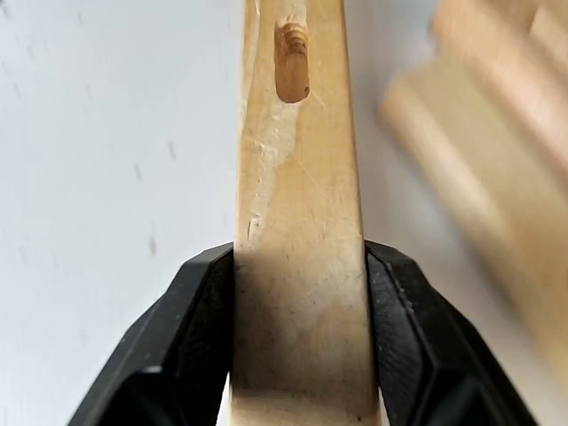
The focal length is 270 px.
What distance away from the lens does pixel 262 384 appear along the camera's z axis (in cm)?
7.1

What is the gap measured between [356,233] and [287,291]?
0.084 feet

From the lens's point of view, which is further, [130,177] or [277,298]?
[130,177]

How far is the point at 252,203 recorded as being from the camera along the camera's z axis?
0.271 feet

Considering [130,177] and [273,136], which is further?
[130,177]

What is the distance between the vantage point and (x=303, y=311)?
7.5 cm

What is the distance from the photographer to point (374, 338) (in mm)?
72

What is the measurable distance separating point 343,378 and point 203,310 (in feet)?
0.131

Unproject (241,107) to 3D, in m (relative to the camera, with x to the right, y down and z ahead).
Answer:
(-0.017, -0.042, 0.093)

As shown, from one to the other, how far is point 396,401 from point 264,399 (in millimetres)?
33

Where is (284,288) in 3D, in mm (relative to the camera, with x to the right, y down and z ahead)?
(-2, 17, 76)

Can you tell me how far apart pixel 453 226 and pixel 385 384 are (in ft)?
0.236

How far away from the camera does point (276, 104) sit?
9.1cm

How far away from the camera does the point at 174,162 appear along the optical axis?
0.124 m

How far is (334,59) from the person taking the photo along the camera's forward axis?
95 mm

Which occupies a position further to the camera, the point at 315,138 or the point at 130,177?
the point at 130,177

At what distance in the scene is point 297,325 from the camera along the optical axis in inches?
2.91

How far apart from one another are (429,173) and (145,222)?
0.404 feet

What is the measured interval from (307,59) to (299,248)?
6.8 cm

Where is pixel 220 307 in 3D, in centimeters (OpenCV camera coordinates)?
(-1.9, 2.1, 7.3)

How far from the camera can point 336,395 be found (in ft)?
0.229
